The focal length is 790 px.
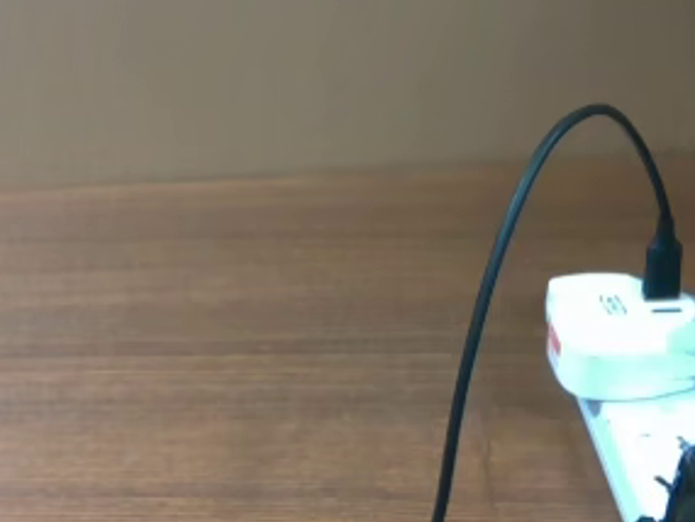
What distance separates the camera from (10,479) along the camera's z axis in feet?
1.157

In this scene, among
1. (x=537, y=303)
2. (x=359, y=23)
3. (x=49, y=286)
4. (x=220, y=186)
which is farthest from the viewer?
(x=220, y=186)

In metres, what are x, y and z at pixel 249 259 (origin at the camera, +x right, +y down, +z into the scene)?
(-0.064, -0.002, 0.516)

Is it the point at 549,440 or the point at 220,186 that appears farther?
the point at 220,186

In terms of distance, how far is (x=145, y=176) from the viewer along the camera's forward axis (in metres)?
0.635

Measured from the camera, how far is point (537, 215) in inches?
21.54

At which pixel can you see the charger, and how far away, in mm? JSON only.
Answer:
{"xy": [637, 342], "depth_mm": 340}

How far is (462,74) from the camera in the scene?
599mm

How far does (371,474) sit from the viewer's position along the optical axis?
0.350m

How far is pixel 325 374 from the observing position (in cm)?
40.9

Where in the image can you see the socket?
(686, 440)

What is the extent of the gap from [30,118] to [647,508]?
20.12 inches

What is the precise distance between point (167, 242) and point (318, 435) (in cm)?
22.3

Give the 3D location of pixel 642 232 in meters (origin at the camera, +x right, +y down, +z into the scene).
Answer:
(0.187, -0.019, 0.520)

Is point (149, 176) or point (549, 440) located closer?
point (549, 440)

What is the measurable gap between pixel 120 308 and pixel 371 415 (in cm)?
17.8

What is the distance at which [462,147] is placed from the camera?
2.071 feet

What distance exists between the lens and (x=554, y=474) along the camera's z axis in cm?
34.5

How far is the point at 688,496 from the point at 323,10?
0.521 meters
